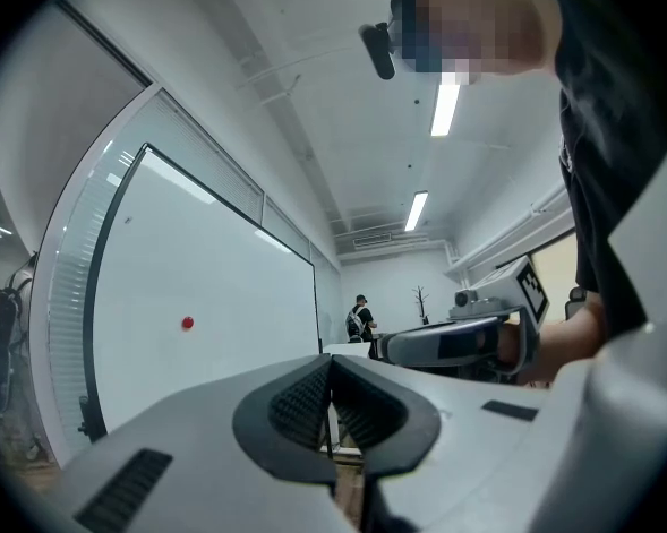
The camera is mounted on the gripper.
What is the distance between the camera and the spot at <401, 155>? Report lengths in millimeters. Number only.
2327
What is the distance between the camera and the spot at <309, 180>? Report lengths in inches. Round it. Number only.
110
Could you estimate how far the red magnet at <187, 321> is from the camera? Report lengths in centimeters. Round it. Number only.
36
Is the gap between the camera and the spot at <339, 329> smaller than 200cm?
nope
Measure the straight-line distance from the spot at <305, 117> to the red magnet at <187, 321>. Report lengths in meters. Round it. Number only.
2.42
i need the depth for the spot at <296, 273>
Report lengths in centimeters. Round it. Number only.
107
